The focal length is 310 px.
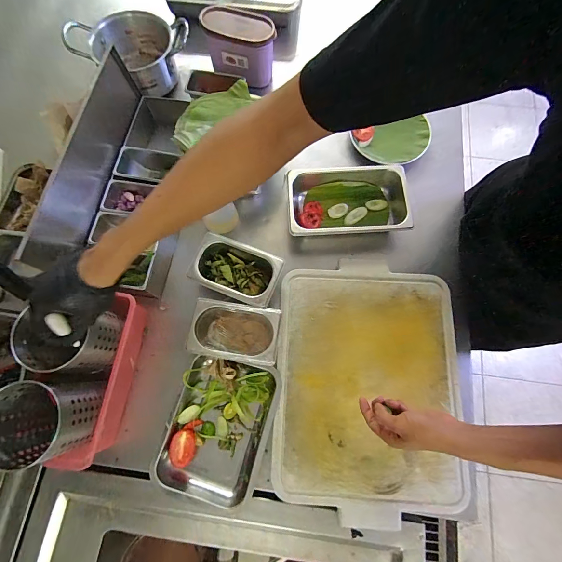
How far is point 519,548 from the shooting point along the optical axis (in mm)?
1246

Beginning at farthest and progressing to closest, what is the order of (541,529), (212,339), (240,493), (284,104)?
(541,529) → (212,339) → (240,493) → (284,104)

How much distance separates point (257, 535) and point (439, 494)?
0.32m

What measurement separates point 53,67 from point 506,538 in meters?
2.49

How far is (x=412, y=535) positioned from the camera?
1.781 ft

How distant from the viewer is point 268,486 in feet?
1.86

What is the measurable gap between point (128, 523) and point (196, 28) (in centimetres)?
106.8

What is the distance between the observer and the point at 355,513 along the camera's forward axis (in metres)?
0.52

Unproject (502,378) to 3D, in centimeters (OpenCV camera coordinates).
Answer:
(101.1, 44.2, 140.6)

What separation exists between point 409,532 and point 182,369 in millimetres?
524

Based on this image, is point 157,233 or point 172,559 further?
point 172,559

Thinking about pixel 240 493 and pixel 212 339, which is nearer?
pixel 240 493

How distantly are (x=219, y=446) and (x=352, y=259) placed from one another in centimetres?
45.6

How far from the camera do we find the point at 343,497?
532mm

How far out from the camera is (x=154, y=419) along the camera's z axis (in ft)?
2.05

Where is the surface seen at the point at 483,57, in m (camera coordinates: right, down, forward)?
(0.188, -0.208, 0.286)

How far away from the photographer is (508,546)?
1.25 meters

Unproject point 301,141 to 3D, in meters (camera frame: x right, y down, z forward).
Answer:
(0.024, -0.167, 0.368)

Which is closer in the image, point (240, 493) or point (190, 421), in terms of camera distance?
point (240, 493)

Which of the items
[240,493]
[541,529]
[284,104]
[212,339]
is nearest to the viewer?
[284,104]

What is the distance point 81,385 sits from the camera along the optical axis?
52.4 cm

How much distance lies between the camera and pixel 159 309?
66.2 centimetres

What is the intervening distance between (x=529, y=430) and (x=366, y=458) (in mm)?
252
